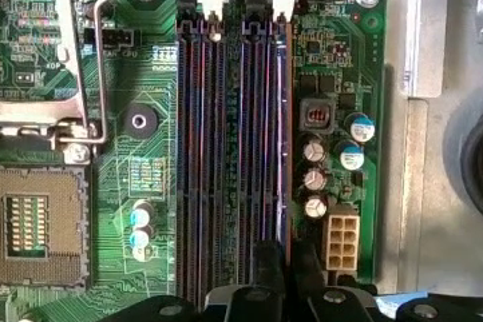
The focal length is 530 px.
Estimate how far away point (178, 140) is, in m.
0.172
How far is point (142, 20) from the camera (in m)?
0.173
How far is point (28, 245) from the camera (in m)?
0.180
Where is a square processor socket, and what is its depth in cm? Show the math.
Location: (28, 234)
Endpoints: (27, 284), (28, 168)
Size in pixels = sqrt((28 - 27)**2 + (284 - 168)**2) = 116 px
Physical size ~ 4.1 cm
Depth = focal length * physical size / size in pixels = 530 * 4.1 / 116 = 18.7 cm
